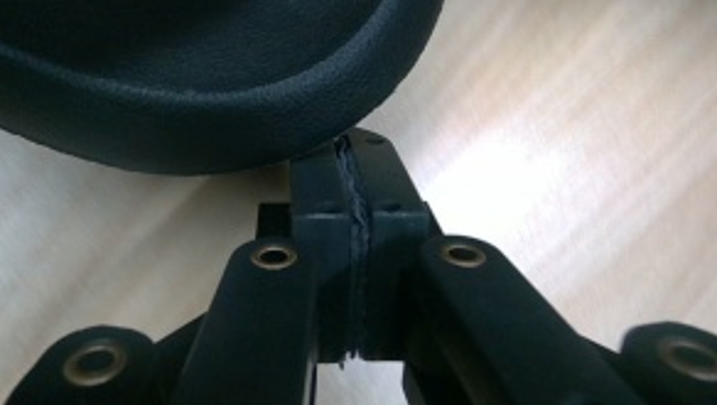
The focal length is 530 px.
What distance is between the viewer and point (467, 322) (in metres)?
0.064

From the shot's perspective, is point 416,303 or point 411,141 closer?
point 416,303

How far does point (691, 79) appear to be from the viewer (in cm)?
14.2

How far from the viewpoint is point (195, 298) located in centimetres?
10.6

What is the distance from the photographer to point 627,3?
139 mm

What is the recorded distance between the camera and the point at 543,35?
132mm

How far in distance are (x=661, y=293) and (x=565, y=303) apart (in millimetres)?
25

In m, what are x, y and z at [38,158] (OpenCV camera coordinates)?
(-0.064, -0.009, 0.099)

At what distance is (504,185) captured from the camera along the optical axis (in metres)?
0.126

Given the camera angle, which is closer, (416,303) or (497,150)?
(416,303)

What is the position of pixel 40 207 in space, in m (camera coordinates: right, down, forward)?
(-0.063, 0.001, 0.099)

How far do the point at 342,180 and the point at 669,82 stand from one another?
99mm

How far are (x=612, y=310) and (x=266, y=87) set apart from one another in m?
0.098

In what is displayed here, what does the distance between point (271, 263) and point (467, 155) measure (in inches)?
2.52

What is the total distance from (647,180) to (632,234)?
0.014 meters

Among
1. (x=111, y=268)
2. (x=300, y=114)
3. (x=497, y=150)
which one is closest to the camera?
(x=300, y=114)

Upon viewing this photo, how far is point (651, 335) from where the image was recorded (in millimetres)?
66

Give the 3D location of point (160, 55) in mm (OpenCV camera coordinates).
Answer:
(-27, -20, 70)

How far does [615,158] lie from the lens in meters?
0.134

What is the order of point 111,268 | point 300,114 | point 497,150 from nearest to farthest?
point 300,114 → point 111,268 → point 497,150

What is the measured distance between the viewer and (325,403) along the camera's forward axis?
111mm

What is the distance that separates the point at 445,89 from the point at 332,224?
59 mm

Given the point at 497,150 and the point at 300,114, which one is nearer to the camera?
the point at 300,114
